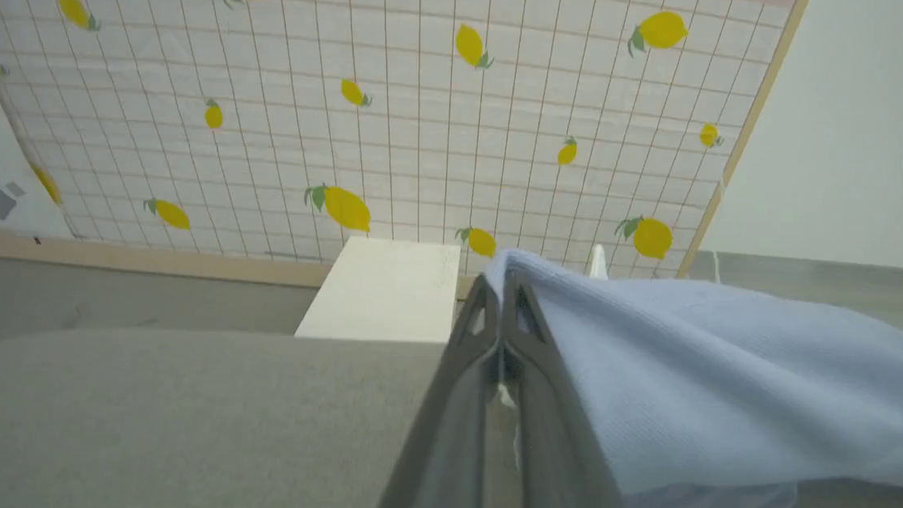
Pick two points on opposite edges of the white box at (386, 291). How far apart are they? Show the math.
True span ≈ 21.0 cm
Endpoints: (321, 285), (456, 298)
Apparent span = √((456 - 321)² + (298 - 285)²) = 136 px
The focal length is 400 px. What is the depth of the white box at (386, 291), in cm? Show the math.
Depth = focal length × true span / apparent span = 400 × 21.0 / 136 = 61.8 cm
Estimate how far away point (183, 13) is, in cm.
52.6
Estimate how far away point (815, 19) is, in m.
0.673
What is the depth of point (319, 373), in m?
0.247
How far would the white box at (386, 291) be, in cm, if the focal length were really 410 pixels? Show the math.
Depth = focal length × true span / apparent span = 410 × 21.0 / 136 = 63.3 cm
